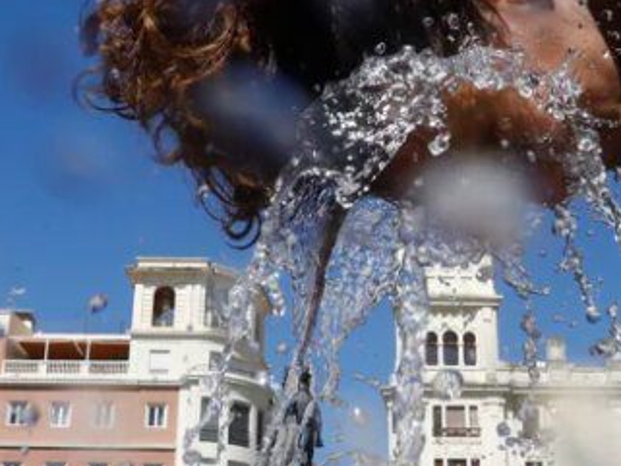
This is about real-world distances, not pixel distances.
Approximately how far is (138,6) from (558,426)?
954 centimetres

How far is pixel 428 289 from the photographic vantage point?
6.78 ft

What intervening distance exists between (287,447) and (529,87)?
1306mm

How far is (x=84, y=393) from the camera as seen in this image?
158 ft

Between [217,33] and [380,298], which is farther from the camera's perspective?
[380,298]

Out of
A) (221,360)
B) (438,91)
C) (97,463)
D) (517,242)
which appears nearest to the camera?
(438,91)

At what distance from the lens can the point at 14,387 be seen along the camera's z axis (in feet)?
159

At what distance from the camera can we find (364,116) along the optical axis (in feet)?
4.59

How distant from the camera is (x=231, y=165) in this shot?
5.06 feet

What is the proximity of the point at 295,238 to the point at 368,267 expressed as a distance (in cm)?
37

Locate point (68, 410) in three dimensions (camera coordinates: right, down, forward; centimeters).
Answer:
(-1054, 773, 4784)

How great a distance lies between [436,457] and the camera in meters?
43.7

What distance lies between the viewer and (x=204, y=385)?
2.28 metres

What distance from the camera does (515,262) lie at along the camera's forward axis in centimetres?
183

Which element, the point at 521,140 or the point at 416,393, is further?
the point at 416,393

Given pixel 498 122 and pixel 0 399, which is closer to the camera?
pixel 498 122

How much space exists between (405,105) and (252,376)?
44.8 meters

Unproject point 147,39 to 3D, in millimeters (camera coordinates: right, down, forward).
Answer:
(-217, -258, 1452)

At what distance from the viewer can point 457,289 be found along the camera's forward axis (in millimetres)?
2229

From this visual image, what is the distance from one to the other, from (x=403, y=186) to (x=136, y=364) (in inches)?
1873

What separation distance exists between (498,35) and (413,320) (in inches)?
33.4

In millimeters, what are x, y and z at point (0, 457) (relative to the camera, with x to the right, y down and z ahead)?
(-13274, 9603, 47116)

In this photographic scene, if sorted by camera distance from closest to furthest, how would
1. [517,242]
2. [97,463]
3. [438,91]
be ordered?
[438,91]
[517,242]
[97,463]
